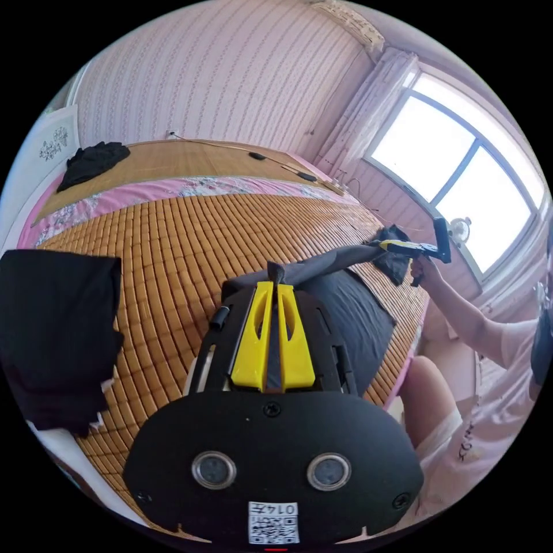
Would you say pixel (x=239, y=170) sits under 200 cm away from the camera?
Yes
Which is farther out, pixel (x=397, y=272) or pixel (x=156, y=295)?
Pixel (x=397, y=272)
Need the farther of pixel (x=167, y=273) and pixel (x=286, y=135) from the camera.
Pixel (x=286, y=135)
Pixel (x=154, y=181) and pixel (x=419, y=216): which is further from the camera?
Pixel (x=419, y=216)
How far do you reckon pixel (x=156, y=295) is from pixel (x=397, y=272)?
101.3 cm
